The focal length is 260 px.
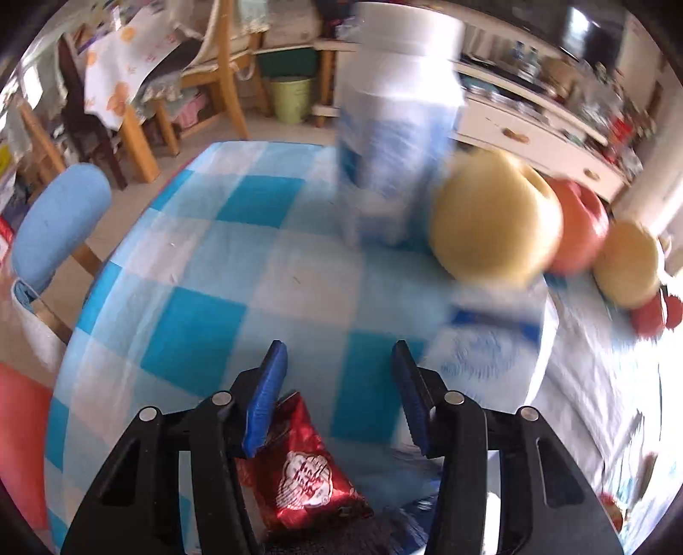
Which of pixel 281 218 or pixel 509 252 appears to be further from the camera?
pixel 281 218

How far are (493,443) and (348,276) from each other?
114 millimetres

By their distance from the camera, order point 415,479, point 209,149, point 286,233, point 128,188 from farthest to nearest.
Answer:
1. point 128,188
2. point 209,149
3. point 286,233
4. point 415,479

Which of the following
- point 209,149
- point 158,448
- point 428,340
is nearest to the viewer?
point 158,448

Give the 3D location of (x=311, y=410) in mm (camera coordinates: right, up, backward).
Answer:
(-15, -60, -112)

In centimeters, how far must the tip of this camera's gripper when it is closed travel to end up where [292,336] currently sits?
2.7

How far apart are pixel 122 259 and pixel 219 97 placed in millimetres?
1644

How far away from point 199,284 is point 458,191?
0.505ft

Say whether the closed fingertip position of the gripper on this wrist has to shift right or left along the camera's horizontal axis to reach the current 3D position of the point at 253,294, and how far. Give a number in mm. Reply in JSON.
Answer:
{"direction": "left", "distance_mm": 50}

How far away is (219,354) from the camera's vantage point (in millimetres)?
123

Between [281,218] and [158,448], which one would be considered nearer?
[158,448]

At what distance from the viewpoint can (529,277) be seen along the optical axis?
121mm

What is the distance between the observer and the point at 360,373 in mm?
123

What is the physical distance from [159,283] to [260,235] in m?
0.077

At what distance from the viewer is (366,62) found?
0.076m

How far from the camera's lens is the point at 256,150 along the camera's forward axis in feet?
0.730

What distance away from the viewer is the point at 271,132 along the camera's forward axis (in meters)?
1.076

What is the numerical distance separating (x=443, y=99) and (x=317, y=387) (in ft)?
0.462

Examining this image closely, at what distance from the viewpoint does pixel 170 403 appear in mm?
106

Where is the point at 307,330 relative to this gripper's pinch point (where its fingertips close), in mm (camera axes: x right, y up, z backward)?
(-18, 10, -3)

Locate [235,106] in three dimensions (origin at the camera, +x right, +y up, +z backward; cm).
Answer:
(-45.0, 73.4, -84.6)

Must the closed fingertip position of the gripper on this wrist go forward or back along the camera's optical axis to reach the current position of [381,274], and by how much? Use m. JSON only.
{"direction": "forward", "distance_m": 0.023}

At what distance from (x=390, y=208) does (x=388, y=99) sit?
61 mm

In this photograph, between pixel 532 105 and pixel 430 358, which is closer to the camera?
pixel 430 358

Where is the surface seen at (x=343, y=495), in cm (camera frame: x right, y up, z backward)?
(0.0, -7.8, -7.3)

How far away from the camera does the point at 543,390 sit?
11.3 centimetres

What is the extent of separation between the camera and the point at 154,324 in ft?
0.418
